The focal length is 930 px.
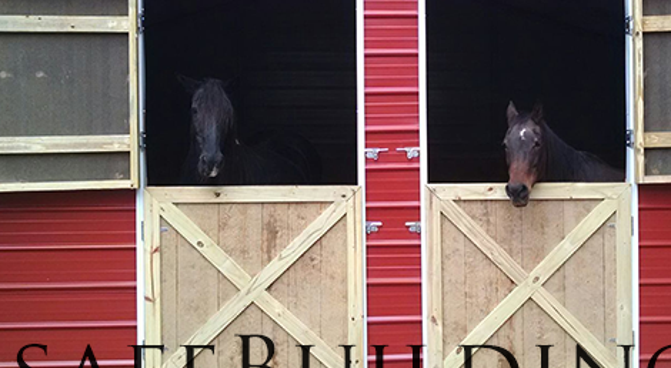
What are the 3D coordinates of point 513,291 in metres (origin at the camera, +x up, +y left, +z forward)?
(-0.68, -1.13, 5.92)

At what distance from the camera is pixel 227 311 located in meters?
5.96

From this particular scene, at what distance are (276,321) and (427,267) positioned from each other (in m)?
1.01

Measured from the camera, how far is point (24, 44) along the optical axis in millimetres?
5734

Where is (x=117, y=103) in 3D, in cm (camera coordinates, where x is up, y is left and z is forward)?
(49, 131, 574)

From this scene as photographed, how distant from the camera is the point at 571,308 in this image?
5.94 m

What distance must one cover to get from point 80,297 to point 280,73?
5.13m

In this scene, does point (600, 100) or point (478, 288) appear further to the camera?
point (600, 100)

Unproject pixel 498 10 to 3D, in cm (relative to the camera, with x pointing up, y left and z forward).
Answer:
(192, -181, 1018)

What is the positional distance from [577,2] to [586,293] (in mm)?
3831

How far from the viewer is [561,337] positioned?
19.5 feet

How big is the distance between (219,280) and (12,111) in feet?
5.28

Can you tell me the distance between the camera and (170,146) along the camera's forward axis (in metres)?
10.4

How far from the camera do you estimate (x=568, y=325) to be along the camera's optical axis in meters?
5.94

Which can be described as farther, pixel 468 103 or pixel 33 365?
pixel 468 103

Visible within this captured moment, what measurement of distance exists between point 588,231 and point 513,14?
4855 mm

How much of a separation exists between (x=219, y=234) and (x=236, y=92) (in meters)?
4.74

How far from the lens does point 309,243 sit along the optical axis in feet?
19.4

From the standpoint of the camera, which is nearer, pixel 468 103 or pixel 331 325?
pixel 331 325

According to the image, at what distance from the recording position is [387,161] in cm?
590

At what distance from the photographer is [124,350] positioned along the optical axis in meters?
6.01
